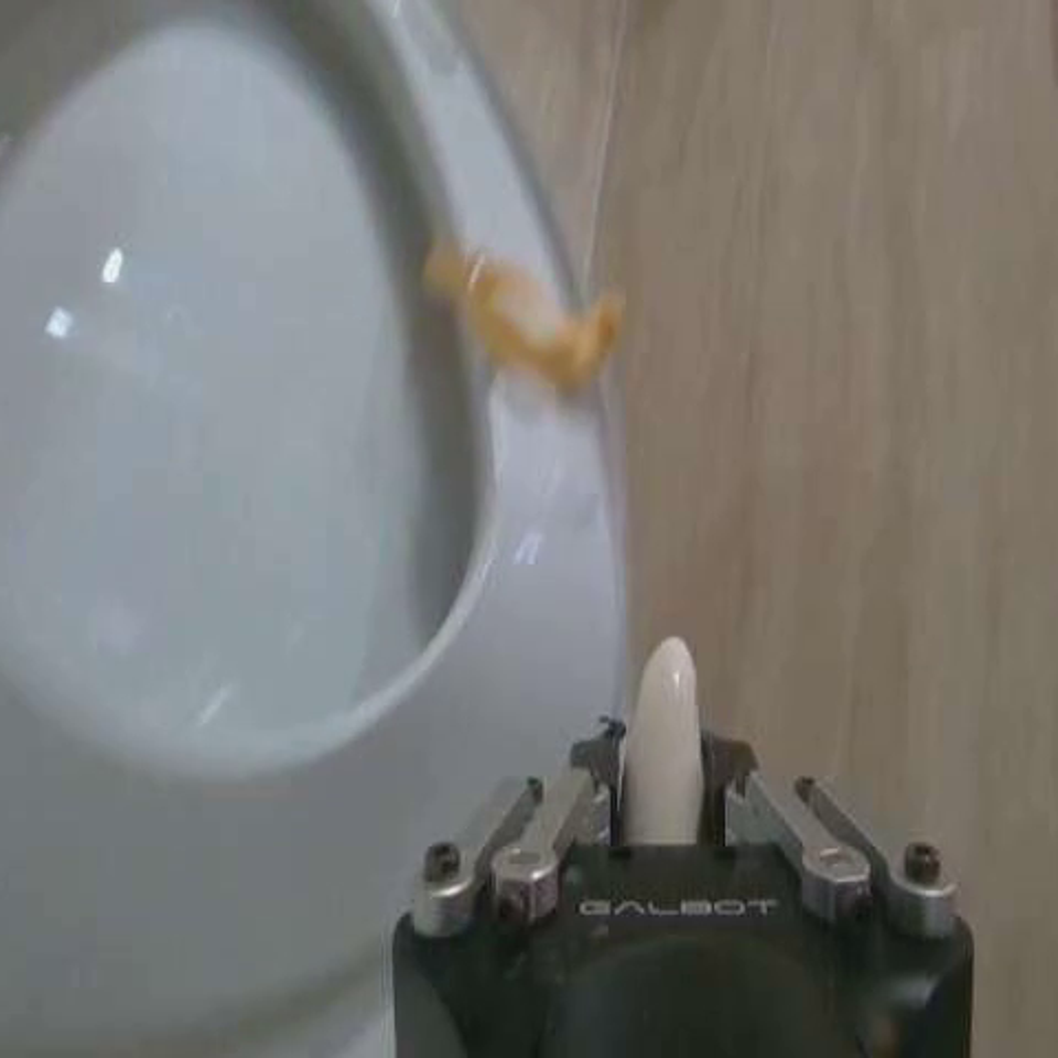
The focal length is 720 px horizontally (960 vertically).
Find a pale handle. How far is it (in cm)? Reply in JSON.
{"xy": [666, 737], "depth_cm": 19.1}
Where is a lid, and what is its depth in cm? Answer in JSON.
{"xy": [164, 441], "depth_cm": 28.2}
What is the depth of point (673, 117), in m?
0.879
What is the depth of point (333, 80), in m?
0.378
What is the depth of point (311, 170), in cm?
35.9
